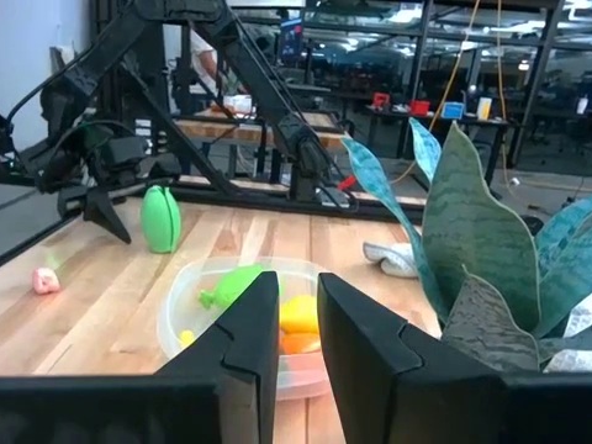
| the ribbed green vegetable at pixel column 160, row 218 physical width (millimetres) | 50 |
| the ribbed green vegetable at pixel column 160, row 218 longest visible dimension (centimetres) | 8.9 |
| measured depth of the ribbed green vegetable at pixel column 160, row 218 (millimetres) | 519 |
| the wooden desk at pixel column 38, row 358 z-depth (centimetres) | 34.2 |
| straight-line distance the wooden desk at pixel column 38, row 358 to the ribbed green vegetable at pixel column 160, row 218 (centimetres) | 22.2 |
